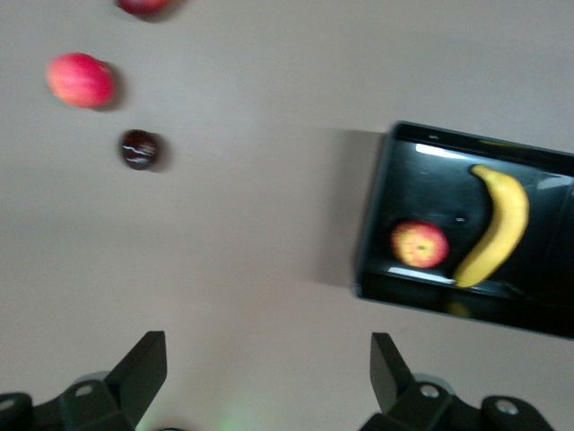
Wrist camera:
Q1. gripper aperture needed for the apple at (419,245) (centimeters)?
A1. 8.1 cm

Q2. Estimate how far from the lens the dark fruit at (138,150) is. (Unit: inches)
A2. 20.1 in

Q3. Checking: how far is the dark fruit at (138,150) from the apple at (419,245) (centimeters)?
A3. 43.0 cm

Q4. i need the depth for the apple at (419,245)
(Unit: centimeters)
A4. 49.1 cm

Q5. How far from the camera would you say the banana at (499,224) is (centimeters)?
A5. 51.1 cm

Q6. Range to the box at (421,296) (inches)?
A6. 20.6 in

